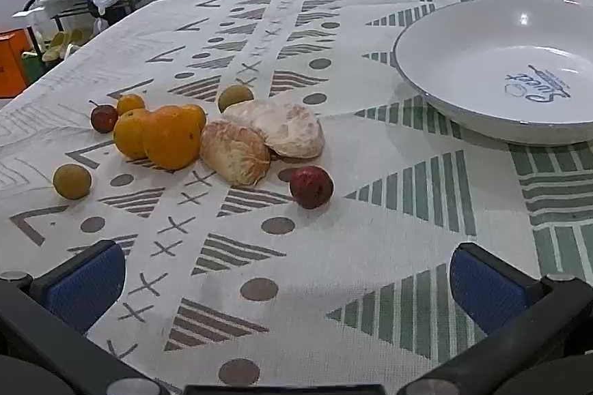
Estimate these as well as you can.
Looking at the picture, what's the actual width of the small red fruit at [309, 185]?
2.4cm wide.

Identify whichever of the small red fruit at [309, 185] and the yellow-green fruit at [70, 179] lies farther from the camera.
The yellow-green fruit, by depth.

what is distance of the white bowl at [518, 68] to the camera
37.2cm, roughly.

